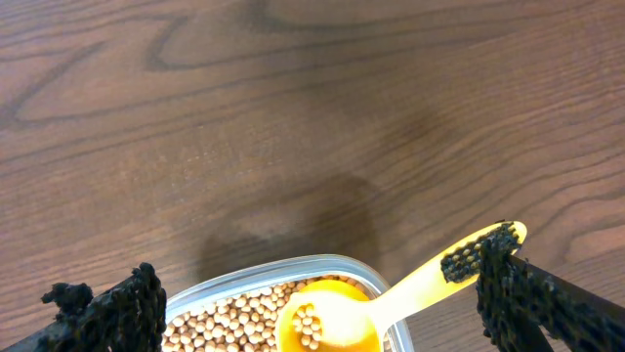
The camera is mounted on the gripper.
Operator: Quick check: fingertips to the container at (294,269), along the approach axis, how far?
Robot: Something like 7.3 centimetres.
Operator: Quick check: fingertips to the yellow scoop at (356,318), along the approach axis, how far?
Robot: Something like 5.7 centimetres.
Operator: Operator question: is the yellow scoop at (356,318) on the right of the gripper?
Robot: yep
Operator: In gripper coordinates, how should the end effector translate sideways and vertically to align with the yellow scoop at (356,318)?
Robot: Shift 2.7 centimetres right and 7.7 centimetres down.
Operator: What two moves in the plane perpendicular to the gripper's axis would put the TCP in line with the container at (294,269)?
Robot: It's 0.9 centimetres left and 5.5 centimetres down in the gripper's frame.
